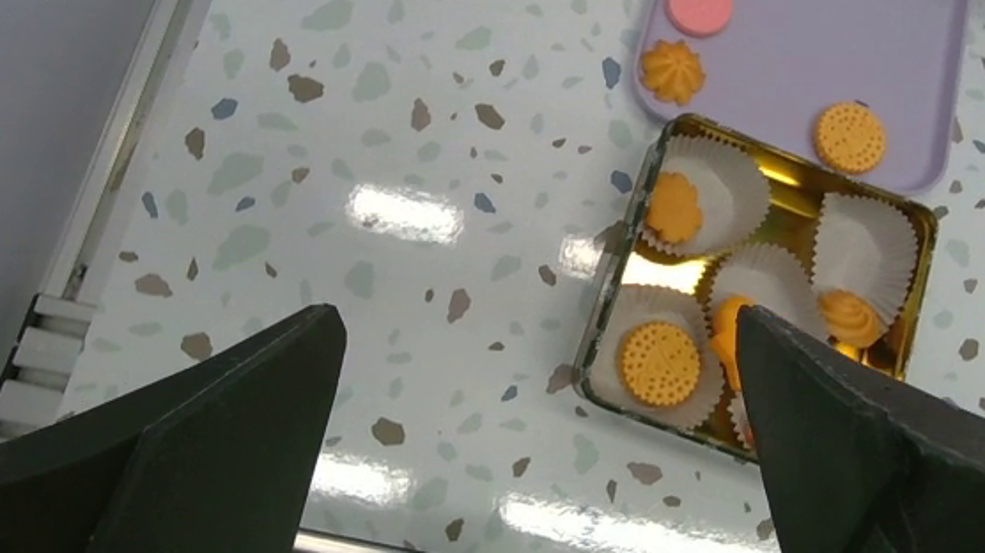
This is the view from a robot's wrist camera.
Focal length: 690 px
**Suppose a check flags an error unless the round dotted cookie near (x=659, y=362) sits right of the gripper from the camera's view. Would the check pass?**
yes

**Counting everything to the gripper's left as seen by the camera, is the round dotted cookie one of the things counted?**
no

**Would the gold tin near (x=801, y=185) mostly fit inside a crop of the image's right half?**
yes

